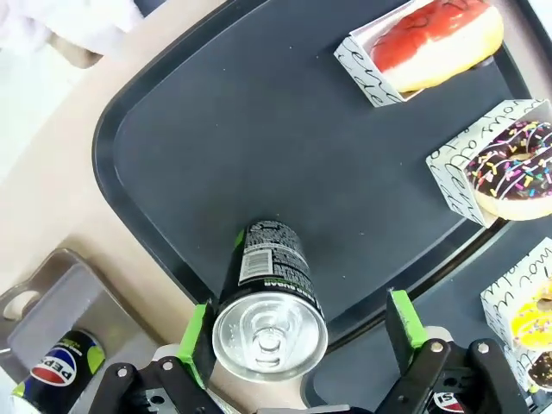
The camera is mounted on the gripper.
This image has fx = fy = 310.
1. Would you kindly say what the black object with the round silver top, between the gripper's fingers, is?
It is a drink can.
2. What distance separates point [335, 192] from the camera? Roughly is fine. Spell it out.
Twenty-three centimetres
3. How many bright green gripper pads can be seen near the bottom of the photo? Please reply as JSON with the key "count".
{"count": 2}
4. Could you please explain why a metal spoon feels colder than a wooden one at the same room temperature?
Metal conducts heat away from your hand faster than wood does.
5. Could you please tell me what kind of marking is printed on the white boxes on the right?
Black handwriting-like script
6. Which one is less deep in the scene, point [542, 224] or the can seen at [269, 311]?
The can seen at [269, 311]
